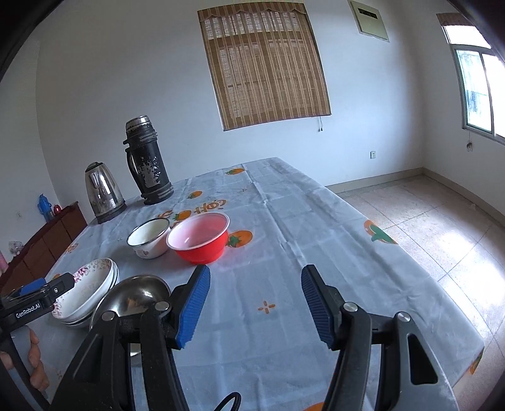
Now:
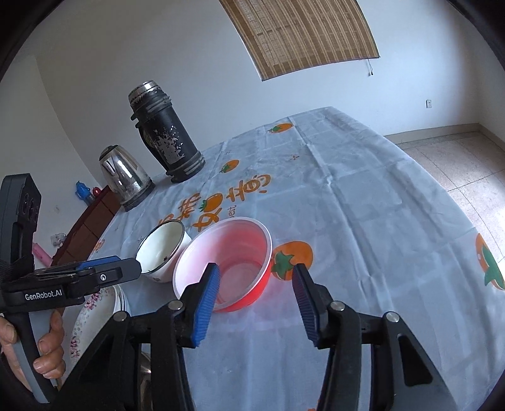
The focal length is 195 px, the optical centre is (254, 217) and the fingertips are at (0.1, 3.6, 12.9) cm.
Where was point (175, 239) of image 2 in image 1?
[161, 228]
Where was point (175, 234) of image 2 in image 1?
[159, 228]
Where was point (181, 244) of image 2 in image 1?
[167, 230]
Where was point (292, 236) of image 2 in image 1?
[239, 228]
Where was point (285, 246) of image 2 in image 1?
[235, 233]
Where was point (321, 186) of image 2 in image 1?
[259, 204]
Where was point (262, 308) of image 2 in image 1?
[222, 261]
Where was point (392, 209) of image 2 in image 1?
[304, 213]
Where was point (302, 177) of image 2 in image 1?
[248, 200]
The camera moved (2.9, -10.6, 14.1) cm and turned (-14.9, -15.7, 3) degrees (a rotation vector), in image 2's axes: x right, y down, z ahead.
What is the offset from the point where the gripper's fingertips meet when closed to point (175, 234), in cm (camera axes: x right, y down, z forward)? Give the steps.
Match in image 1: (159, 228)
Lens distortion: small
Without the rotation = (159, 228) rotated by (14.9, 15.7, -3) degrees = (217, 181)
Shift in y = 181 - 234 = -53 px
Pixels from centre = 181 - 217 = -36 px
Depth = (focal length * move down - pixels from centre * move ahead) / shift = (195 * (-10.6) - (-36) * 14.1) / (-53) = (-2067 - (-507.6)) / (-53) = -1559.4 / (-53) = 29.4 cm
Right of the camera ≈ -12.6 cm
Down from the camera ≈ 2.6 cm
Offset = (right, down, depth) - fingertips = (-12.6, 2.6, 29.4) - (0.1, 3.6, 12.9) = (-12.7, -1.0, 16.5) cm
Between the fingers? no
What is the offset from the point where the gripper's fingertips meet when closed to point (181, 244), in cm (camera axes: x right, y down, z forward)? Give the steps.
Match in image 1: (167, 230)
Lens distortion: small
Without the rotation = (167, 230) rotated by (14.9, 15.7, -3) degrees = (224, 182)
Shift in y = 182 - 244 = -62 px
Pixels from centre = 182 - 217 = -35 px
Depth = (focal length * move down - pixels from centre * move ahead) / shift = (195 * (-10.6) - (-35) * 14.1) / (-62) = (-2067 - (-493.5)) / (-62) = -1573.5 / (-62) = 25.4 cm
Right of the camera ≈ -10.1 cm
Down from the camera ≈ 3.8 cm
Offset = (right, down, depth) - fingertips = (-10.1, 3.8, 25.4) - (0.1, 3.6, 12.9) = (-10.2, 0.2, 12.5) cm
Between the fingers? no
